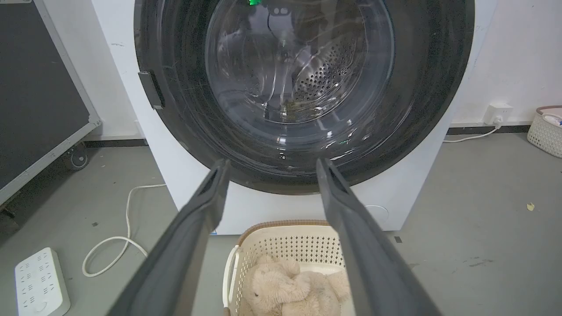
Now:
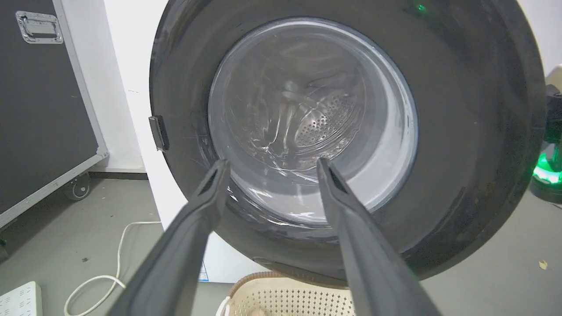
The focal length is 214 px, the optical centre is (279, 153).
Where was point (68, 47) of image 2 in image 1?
[38, 6]
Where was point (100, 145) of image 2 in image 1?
[91, 112]
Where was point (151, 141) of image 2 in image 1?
[144, 100]
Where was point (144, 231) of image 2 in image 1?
[149, 194]
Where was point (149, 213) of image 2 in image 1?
[152, 177]
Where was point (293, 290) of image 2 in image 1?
[297, 237]
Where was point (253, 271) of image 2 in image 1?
[259, 220]
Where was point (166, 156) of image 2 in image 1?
[163, 115]
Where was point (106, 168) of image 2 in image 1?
[101, 137]
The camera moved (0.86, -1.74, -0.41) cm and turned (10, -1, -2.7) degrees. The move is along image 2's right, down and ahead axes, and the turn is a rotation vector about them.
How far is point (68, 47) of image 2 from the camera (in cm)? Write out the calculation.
Same point in image 1: (38, 6)
Lens distortion: too large to triangulate
Estimated depth ≈ 80.8 cm
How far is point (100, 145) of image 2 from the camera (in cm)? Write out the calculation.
Same point in image 1: (91, 112)
Lens distortion: too large to triangulate
Estimated depth ≈ 101.7 cm
